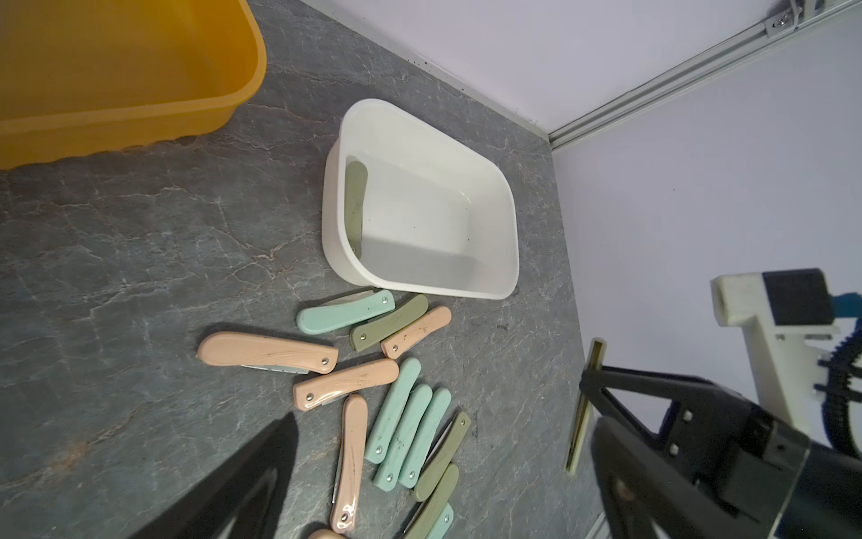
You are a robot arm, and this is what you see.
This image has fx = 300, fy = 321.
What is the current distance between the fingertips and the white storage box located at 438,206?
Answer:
Roughly 328 millimeters.
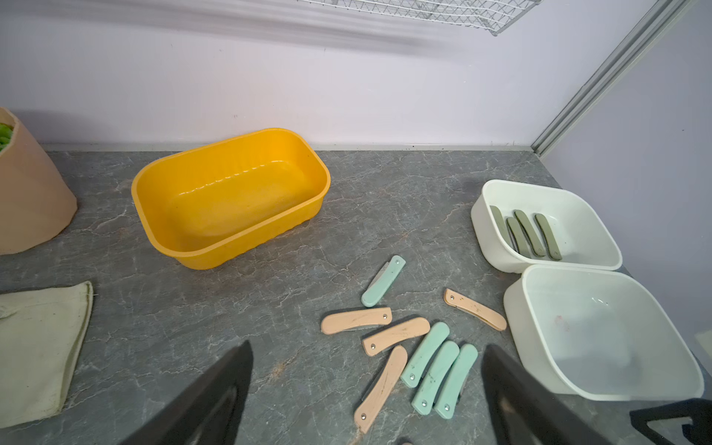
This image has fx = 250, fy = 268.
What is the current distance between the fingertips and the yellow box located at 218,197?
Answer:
Roughly 397 millimeters.
